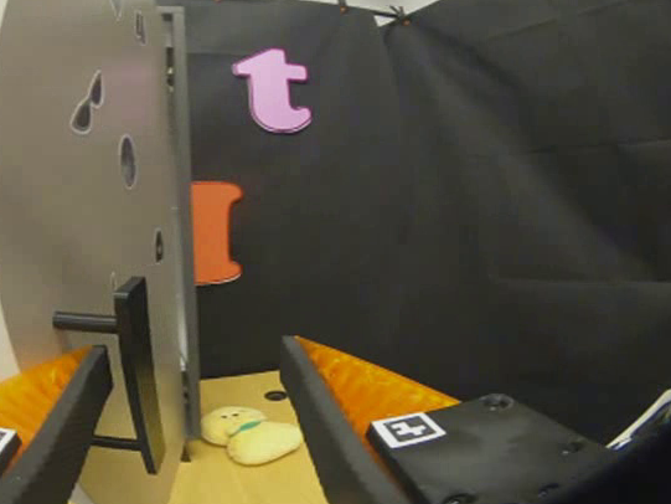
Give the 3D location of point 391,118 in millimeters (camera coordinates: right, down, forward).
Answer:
(168, -391, 1031)

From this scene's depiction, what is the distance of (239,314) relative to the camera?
964 mm

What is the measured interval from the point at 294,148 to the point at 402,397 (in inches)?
35.12

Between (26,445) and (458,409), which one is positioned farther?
(458,409)

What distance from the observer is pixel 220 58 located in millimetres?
824

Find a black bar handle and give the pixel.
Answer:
[135, 369]

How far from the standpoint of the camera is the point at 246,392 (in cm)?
93.3

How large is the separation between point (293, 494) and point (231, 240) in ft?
2.103

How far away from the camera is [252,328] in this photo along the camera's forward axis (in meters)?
0.986

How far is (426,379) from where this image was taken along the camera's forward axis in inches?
42.78

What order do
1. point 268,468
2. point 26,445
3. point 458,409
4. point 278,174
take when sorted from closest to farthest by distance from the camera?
point 26,445, point 458,409, point 268,468, point 278,174

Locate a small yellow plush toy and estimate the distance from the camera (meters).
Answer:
[251, 435], 0.684 meters

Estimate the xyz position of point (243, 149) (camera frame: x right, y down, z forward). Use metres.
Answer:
(-0.203, -0.268, 0.885)

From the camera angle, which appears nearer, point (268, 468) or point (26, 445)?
point (26, 445)

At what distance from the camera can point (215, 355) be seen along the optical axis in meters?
0.968

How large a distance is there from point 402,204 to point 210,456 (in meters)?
0.818

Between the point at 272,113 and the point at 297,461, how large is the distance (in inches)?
33.88

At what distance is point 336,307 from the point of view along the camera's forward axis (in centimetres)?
105.9

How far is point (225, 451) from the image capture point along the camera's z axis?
2.270 feet
